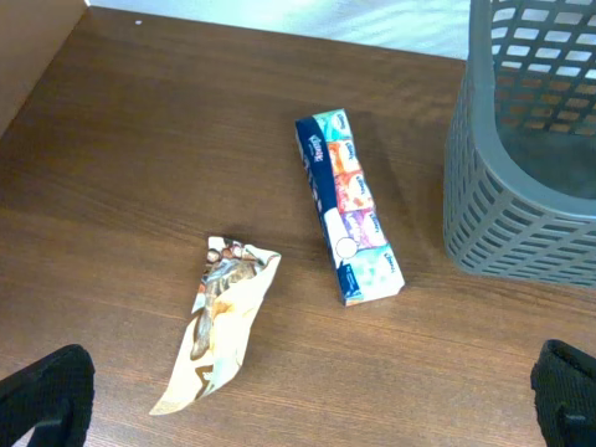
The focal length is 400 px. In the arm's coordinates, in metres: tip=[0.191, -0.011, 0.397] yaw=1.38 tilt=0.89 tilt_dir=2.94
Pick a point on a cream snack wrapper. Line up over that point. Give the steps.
Cream snack wrapper: pixel (241, 266)
Where the gripper would land: (325, 402)
Error right in the picture ≈ -0.102 m
Error up in the picture ≈ 0.145 m
Picture right, in the arm's axes = (cos(yaw), sin(yaw)) = (cos(1.38), sin(1.38)) = (0.190, 0.982)
Picture up, in the arm's axes = (-sin(yaw), cos(yaw)) = (-0.982, 0.190)
Move = error right * picture right + error up * picture up = -0.102 * (0.190, 0.982) + 0.145 * (-0.982, 0.190) = (-0.162, -0.073) m
Target = tip + move = (0.191, -0.011) + (-0.162, -0.073) = (0.029, -0.084) m
Length of the move = sqrt((-0.162)^2 + (-0.073)^2) = 0.178 m
Lined up to begin with (within 0.02 m)? 0.178 >= 0.02, so no
